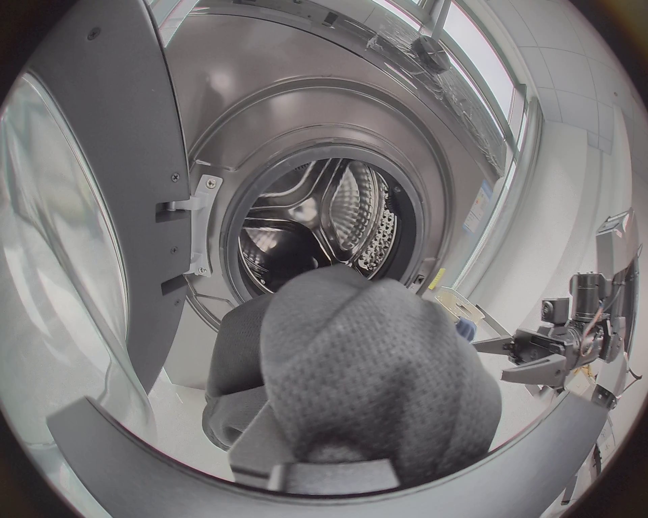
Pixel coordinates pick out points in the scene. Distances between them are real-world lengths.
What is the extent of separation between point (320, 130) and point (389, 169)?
0.321 ft

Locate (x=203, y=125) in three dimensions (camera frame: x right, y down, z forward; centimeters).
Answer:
(-12.1, -13.4, 12.7)

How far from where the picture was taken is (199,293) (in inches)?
8.76

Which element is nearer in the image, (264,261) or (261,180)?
(261,180)

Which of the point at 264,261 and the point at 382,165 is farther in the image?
the point at 264,261

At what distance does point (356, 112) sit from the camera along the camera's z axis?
0.541ft

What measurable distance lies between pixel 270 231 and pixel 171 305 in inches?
14.91

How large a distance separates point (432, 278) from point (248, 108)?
1.359 ft

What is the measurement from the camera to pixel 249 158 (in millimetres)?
162

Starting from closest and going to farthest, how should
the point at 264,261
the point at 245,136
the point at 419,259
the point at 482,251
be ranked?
the point at 245,136, the point at 419,259, the point at 264,261, the point at 482,251

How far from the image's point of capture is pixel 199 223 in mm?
175

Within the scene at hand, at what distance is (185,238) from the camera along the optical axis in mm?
139

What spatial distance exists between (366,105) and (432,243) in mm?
257

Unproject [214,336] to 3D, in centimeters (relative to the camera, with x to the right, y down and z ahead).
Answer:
(-18.8, 13.4, 25.5)

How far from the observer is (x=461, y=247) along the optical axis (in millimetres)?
319

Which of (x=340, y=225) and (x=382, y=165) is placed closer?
(x=382, y=165)

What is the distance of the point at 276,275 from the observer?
0.496 m

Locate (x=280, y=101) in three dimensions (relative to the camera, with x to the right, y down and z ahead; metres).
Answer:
(-0.044, -0.161, 0.139)

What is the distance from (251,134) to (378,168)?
0.157 m

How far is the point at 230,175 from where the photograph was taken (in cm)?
16.5

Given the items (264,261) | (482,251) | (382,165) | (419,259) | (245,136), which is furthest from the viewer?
(482,251)

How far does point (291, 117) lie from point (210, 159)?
0.316 ft

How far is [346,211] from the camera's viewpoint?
534 millimetres
